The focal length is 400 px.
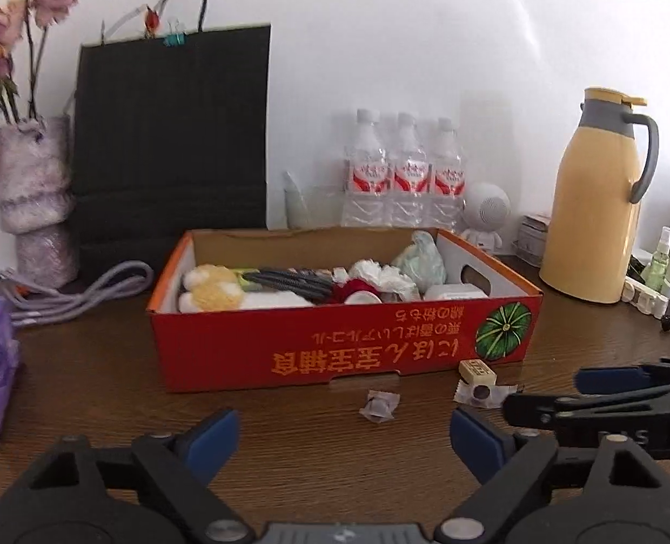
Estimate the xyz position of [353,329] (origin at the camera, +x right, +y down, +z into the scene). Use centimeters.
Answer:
(1.3, 4.3, 29.9)

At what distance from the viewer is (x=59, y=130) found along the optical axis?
1.378ft

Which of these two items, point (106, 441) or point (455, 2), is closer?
point (106, 441)

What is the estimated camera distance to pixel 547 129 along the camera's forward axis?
2.100 feet

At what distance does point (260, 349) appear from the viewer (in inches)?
11.38

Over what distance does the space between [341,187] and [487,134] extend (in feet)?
0.891

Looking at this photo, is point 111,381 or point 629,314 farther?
point 629,314

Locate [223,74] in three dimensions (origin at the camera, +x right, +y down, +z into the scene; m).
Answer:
(-0.132, -0.237, 0.428)

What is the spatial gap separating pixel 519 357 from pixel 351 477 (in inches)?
8.48

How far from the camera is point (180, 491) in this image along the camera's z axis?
6.6cm

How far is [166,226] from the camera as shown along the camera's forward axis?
18.61 inches

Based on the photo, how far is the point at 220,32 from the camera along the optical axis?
413 millimetres

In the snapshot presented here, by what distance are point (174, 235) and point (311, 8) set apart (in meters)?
0.383

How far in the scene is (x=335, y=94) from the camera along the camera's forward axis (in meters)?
0.563

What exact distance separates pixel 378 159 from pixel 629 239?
390 mm

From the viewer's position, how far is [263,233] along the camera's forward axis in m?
0.489

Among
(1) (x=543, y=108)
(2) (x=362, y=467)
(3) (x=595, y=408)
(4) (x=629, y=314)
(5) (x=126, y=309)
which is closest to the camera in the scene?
(3) (x=595, y=408)

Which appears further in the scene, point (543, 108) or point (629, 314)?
point (543, 108)

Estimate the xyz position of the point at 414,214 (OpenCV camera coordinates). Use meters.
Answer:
(0.117, -0.087, 0.592)

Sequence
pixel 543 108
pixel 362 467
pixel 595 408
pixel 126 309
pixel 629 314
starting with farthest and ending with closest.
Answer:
pixel 543 108 > pixel 629 314 > pixel 126 309 > pixel 362 467 > pixel 595 408

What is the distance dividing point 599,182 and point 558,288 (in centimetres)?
17.0

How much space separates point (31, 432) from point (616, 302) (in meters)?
0.730

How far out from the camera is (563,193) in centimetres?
51.7
